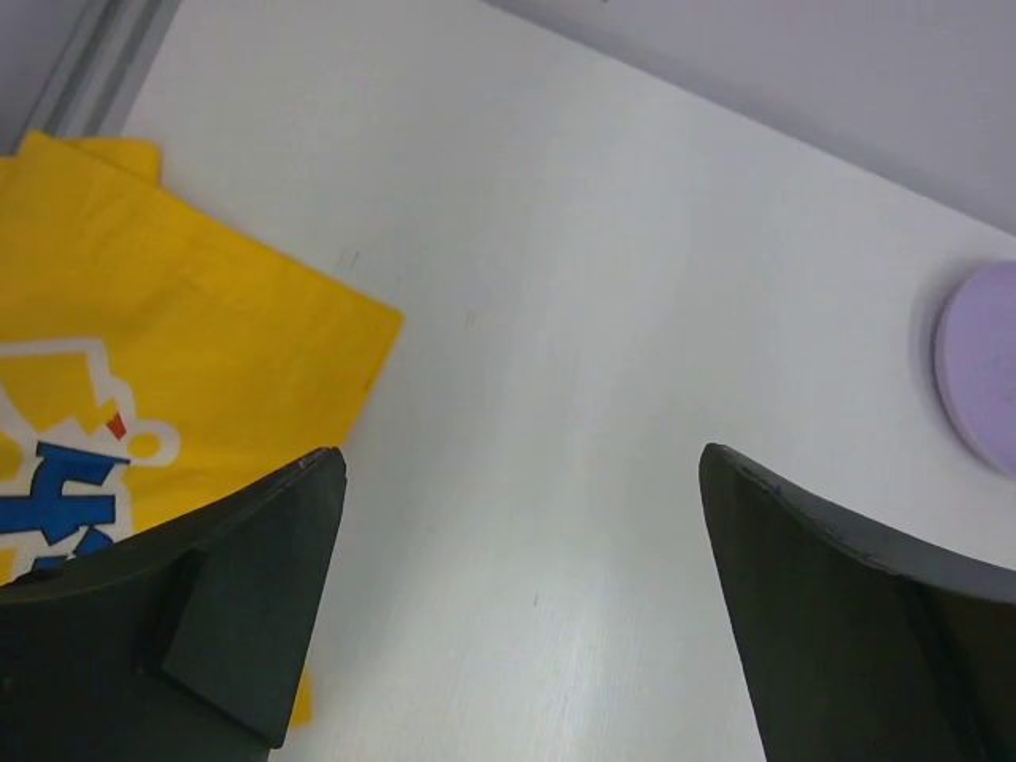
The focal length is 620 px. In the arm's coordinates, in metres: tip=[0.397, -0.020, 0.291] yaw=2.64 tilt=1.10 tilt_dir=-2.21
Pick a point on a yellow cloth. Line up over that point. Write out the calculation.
Yellow cloth: at (170, 348)
Where the gripper would land: (410, 496)
Error right in the image ≈ -0.153 m
Error up in the image ≈ 0.087 m
Image right, in the arm's axes = (cos(yaw), sin(yaw)) = (cos(2.64), sin(2.64)) = (-0.877, 0.481)
Image up, in the arm's axes = (-sin(yaw), cos(yaw)) = (-0.481, -0.877)
Move = error right * image right + error up * image up = -0.153 * (-0.877, 0.481) + 0.087 * (-0.481, -0.877) = (0.092, -0.150) m
Target = tip + move = (0.397, -0.020) + (0.092, -0.150) = (0.489, -0.170) m
Length of the move = sqrt(0.092^2 + (-0.150)^2) = 0.176 m
Lined up before moving (within 0.02 m)? 0.176 >= 0.02, so no
